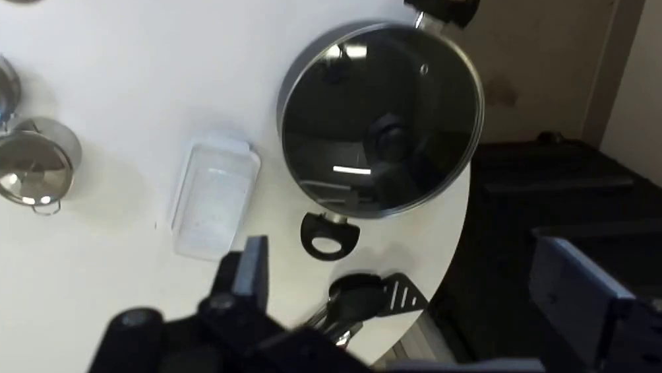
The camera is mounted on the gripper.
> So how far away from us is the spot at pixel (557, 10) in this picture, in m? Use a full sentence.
The z-distance from the camera to the spot at pixel (557, 10) is 1.464 metres.
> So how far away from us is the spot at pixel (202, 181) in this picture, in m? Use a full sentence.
The z-distance from the camera to the spot at pixel (202, 181) is 0.678 metres.
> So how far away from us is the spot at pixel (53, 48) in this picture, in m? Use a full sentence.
The z-distance from the camera to the spot at pixel (53, 48) is 0.577 metres.
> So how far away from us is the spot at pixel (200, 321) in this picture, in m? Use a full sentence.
The z-distance from the camera to the spot at pixel (200, 321) is 0.111 metres.
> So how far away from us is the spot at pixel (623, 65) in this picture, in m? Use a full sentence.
The z-distance from the camera to the spot at pixel (623, 65) is 1.514 metres.
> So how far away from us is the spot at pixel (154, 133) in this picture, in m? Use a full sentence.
The z-distance from the camera to the spot at pixel (154, 133) is 0.645 metres.
